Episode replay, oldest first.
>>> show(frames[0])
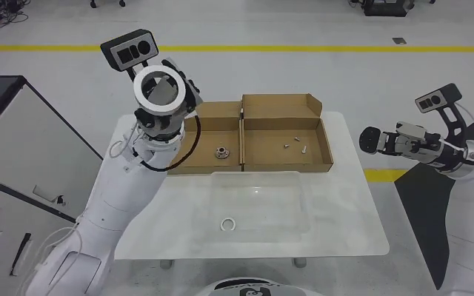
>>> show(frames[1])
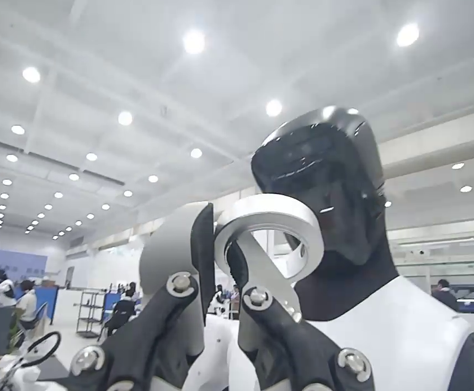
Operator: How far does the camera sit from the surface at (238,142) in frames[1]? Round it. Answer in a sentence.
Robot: The depth of the surface at (238,142) in frames[1] is 5.3 m.
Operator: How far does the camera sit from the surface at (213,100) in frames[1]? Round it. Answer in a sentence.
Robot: In camera coordinates, the surface at (213,100) in frames[1] has a depth of 4.5 m.
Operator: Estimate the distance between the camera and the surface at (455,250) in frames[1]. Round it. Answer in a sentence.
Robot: The range from the camera to the surface at (455,250) in frames[1] is 6.2 m.
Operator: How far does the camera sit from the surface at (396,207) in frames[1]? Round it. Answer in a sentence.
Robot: The distance from the camera to the surface at (396,207) in frames[1] is 6.4 m.
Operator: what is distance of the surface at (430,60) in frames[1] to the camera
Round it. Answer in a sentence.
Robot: Measured from the camera, the surface at (430,60) in frames[1] is 3.8 m away.
